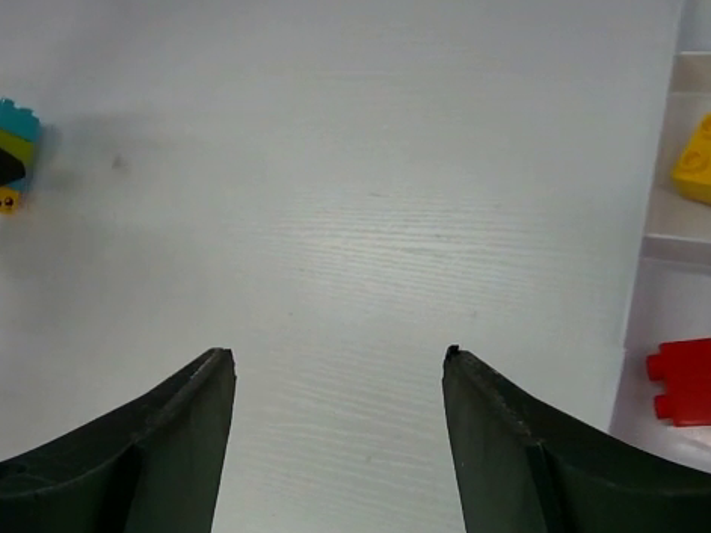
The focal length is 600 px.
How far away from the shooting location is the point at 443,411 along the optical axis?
11.37 inches

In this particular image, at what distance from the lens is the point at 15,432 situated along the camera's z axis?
1.313ft

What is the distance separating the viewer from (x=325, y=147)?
35.1 cm

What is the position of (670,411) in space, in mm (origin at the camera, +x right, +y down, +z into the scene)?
(118, 54, 223)

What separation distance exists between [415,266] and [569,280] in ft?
0.25

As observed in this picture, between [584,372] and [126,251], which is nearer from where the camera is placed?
[584,372]

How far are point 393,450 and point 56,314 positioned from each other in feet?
0.86

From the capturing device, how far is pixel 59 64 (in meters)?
0.47

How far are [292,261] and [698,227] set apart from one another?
0.663 ft

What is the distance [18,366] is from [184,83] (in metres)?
0.23

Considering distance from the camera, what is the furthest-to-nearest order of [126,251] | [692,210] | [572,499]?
1. [126,251]
2. [692,210]
3. [572,499]

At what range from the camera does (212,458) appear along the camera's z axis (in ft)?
0.41

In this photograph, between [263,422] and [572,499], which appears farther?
[263,422]

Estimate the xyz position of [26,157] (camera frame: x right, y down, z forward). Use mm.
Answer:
(-251, -83, 444)

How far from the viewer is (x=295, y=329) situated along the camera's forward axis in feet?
1.08

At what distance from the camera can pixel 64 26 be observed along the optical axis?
0.48 metres

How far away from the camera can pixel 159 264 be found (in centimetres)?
38.1

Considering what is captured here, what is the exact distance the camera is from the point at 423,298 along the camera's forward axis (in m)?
0.30

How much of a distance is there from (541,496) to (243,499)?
10.94 inches

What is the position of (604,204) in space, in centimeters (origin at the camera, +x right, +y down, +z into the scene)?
(11.6, -2.9, 28.1)

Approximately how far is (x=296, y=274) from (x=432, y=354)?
0.09 meters

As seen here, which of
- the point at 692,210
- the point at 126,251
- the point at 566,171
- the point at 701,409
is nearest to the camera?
the point at 701,409
